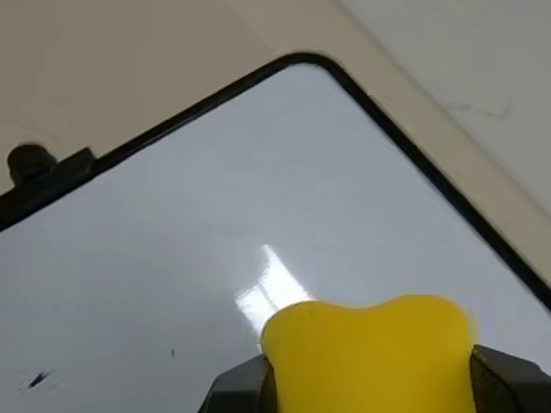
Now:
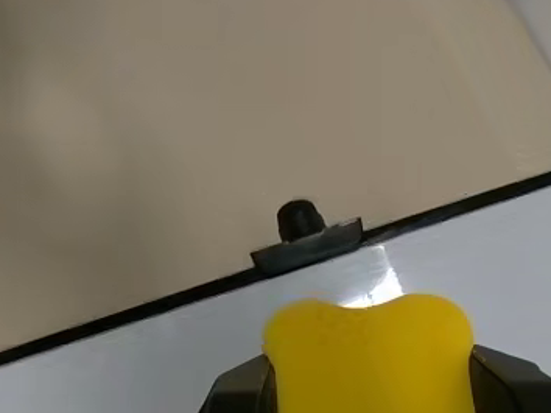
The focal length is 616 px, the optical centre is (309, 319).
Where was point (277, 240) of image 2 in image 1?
[10, 186]
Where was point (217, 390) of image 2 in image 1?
on the gripper
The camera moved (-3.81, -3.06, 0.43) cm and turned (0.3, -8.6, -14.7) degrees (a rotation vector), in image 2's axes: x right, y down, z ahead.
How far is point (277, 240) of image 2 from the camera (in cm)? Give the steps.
Same point in image 1: (10, 186)
Lens distortion: small
Corrected for the turn = (10, 186) rotated by (-0.3, 8.6, 14.7) degrees = (156, 140)
Disparity in x = 156 - 277 = -121 px
Pixels from centre = 156 - 309 = -153 px
Depth = (focal length * move right - pixels from centre * move ahead) / disparity = (616 * (-3.81) - (-153) * 0.43) / (-121) = (-2346.96 - (-65.79)) / (-121) = -2281.17 / (-121) = 18.9 cm
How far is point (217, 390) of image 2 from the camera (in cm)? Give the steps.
Same point in image 1: it moves with the camera, so can't triangulate
Depth ≈ 8.6 cm
